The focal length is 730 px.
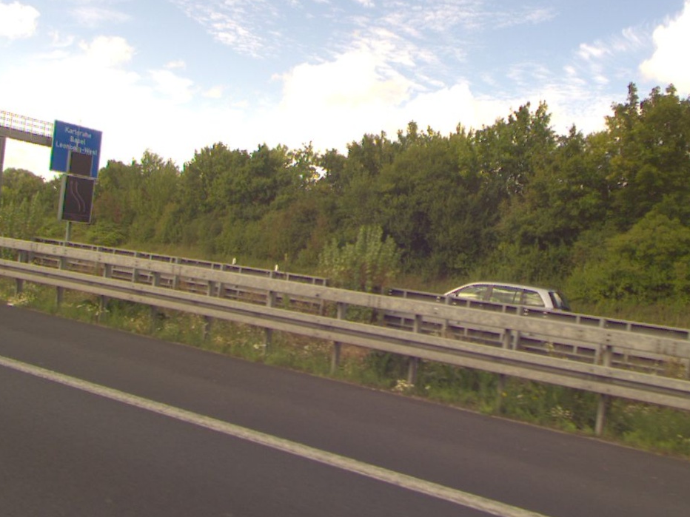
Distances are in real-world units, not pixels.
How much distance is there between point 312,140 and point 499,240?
2517 centimetres

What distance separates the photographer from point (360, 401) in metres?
8.30

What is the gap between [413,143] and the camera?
177 ft

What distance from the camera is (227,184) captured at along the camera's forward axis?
66.2 metres

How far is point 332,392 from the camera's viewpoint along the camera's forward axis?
345 inches

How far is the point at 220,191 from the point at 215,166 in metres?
5.58

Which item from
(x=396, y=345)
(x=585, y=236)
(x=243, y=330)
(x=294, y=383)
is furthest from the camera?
(x=585, y=236)

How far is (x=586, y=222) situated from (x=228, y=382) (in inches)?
1366

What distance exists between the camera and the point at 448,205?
44259 mm

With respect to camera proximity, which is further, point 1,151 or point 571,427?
point 1,151

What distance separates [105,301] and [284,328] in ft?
15.0

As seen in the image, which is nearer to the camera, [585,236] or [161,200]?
[585,236]

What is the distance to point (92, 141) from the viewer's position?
183 feet

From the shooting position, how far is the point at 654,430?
27.9 feet

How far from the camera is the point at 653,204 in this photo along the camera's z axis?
3690 centimetres

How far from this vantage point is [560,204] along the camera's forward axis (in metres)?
39.1

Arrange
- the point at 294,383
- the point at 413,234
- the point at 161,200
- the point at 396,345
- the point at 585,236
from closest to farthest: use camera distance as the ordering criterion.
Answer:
the point at 294,383
the point at 396,345
the point at 585,236
the point at 413,234
the point at 161,200

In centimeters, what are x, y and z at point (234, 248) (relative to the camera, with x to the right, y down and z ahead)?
(-945, -81, 6375)

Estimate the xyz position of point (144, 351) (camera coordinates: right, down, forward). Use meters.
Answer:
(-2.77, 1.25, 10.31)

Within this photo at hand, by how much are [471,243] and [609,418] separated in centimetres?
3527

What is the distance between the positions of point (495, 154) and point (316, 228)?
16636 mm

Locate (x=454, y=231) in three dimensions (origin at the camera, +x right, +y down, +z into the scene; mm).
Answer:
(6597, -1524, 43519)

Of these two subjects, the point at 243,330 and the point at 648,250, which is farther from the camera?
the point at 648,250
